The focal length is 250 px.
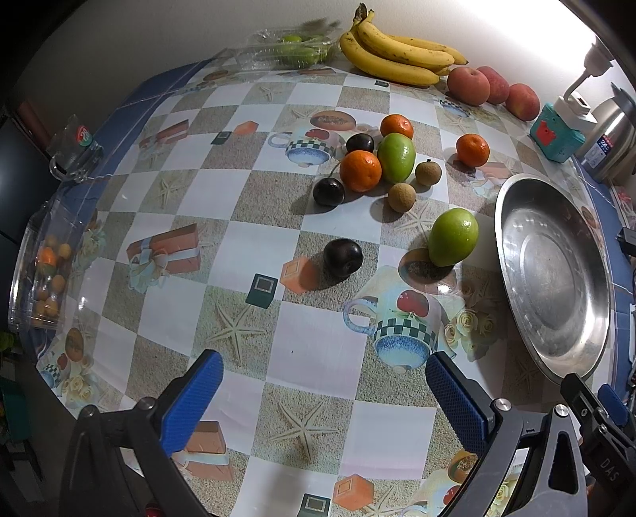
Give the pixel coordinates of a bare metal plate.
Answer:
(552, 274)

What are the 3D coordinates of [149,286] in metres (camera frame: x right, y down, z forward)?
(-0.164, 0.007, 0.189)

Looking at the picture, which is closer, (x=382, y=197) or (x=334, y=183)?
(x=334, y=183)

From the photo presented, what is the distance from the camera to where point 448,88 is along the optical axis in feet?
0.883

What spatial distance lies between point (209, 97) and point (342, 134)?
23.8cm

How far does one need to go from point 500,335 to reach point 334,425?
0.526ft

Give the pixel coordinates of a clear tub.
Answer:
(44, 270)

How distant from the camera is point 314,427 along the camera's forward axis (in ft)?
0.510

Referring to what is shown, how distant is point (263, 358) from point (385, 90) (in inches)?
14.51

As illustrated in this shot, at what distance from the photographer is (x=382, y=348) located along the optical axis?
0.563 ft

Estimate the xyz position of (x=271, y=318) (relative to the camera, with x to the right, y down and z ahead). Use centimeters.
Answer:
(-3.8, 2.9, 18.0)

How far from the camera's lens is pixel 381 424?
0.155 metres

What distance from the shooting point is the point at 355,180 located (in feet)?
0.629

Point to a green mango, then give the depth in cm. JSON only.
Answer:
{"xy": [453, 237], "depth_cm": 16.5}

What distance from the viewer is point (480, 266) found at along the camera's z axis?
191 mm

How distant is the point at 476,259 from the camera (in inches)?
7.60

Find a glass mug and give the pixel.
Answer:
[75, 151]

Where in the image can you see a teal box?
(556, 135)

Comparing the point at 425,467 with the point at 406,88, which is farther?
the point at 406,88

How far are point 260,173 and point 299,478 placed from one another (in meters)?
0.274

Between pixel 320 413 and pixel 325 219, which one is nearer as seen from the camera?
pixel 320 413

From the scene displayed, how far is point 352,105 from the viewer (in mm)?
253
